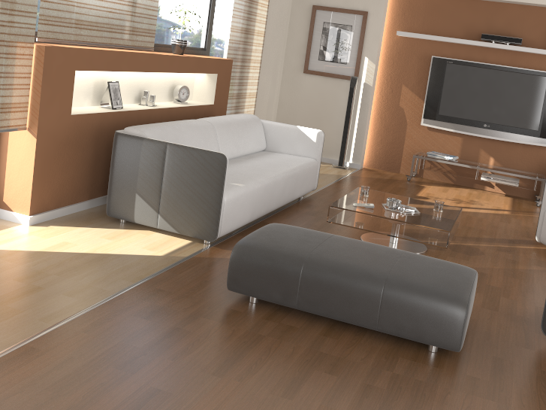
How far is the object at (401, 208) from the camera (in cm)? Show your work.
Opposite edges: (382, 204), (420, 212)
Real span ≈ 30.0 cm
Span in the image = sqrt((420 - 382)^2 + (212 - 204)^2) = 39 px
Focal length ≈ 670 px
Depth = focal length * real span / span in the image = 670 * 30.0 / 39 = 515.4 cm
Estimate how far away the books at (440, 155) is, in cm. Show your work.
Opposite edges: (426, 153), (458, 158)
Real span ≈ 39.5 cm
Span in the image = sqrt((458 - 426)^2 + (158 - 153)^2) = 32 px
Depth = focal length * real span / span in the image = 670 * 39.5 / 32 = 827.0 cm
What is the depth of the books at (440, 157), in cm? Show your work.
Opposite edges: (426, 154), (458, 159)
Real span ≈ 39.5 cm
Span in the image = sqrt((458 - 426)^2 + (159 - 154)^2) = 32 px
Depth = focal length * real span / span in the image = 670 * 39.5 / 32 = 827.0 cm
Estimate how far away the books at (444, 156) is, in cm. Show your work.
Opposite edges: (426, 153), (458, 158)
Real span ≈ 39.9 cm
Span in the image = sqrt((458 - 426)^2 + (158 - 153)^2) = 32 px
Depth = focal length * real span / span in the image = 670 * 39.9 / 32 = 835.4 cm
